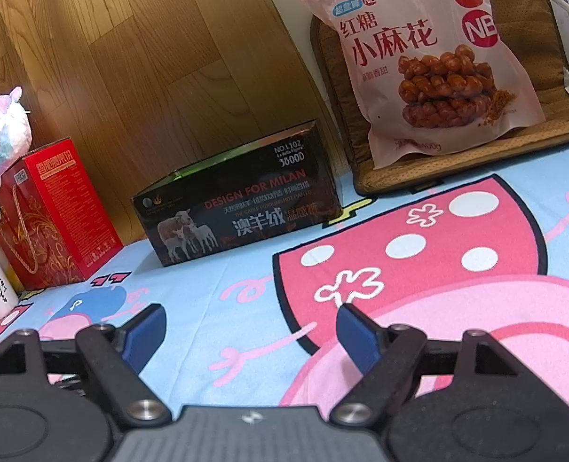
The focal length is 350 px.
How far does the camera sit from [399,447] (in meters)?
0.047

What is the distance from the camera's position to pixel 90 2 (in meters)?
0.371

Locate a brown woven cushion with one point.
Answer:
(548, 129)

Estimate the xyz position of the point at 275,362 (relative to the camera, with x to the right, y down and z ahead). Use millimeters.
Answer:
(-4, 70, 179)

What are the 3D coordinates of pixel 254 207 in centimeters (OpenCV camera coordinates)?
(-2.8, -2.2, 32.4)

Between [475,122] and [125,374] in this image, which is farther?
[475,122]

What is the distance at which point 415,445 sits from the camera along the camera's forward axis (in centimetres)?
4.7

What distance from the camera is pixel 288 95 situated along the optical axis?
16.88 inches

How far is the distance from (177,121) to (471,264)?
40.8cm

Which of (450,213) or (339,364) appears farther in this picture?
(450,213)

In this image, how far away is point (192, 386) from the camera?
0.181 m

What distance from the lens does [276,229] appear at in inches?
13.00

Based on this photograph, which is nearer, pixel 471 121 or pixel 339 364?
pixel 339 364

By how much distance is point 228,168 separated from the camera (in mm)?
312

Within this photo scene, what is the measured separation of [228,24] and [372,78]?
188mm

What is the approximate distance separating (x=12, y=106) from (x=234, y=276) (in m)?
0.465

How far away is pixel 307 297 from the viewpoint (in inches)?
8.73

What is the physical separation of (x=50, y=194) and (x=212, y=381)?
0.375 m
